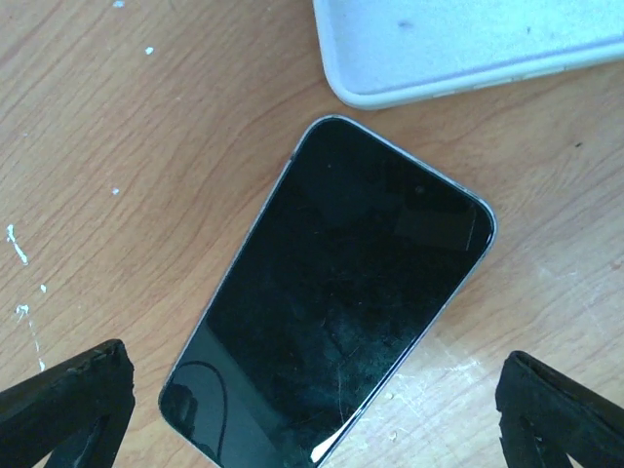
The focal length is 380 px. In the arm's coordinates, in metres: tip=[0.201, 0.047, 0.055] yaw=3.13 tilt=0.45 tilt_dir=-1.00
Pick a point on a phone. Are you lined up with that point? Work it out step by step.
Phone: at (363, 243)
Where the gripper would land: (347, 312)
Offset right in the image ≈ 0.006 m
Offset up in the image ≈ 0.024 m
Image right, in the arm's axes = (cos(yaw), sin(yaw)) = (cos(3.13), sin(3.13)) = (-1.000, 0.012)
Image up, in the arm's axes = (-sin(yaw), cos(yaw)) = (-0.012, -1.000)
Move = offset right × image right + offset up × image up = 0.006 × (-1.000, 0.012) + 0.024 × (-0.012, -1.000) = (-0.006, -0.024) m
Goal = tip + move = (0.201, 0.047) + (-0.006, -0.024) = (0.195, 0.023) m
Distance to move = √((-0.006)² + (-0.024)²) = 0.025 m
Lined up (within 0.02 m)? 0.025 ≥ 0.02, so no
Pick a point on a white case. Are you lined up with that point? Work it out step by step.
White case: at (393, 53)
Where the gripper would land: (347, 312)
Offset right in the image ≈ 0.015 m
Offset up in the image ≈ 0.087 m
Image right, in the arm's axes = (cos(yaw), sin(yaw)) = (cos(3.13), sin(3.13)) = (-1.000, 0.012)
Image up, in the arm's axes = (-sin(yaw), cos(yaw)) = (-0.012, -1.000)
Move = offset right × image right + offset up × image up = 0.015 × (-1.000, 0.012) + 0.087 × (-0.012, -1.000) = (-0.016, -0.087) m
Goal = tip + move = (0.201, 0.047) + (-0.016, -0.087) = (0.185, -0.040) m
Distance to move = √((-0.016)² + (-0.087)²) = 0.088 m
Lined up (within 0.02 m)? 0.088 ≥ 0.02, so no
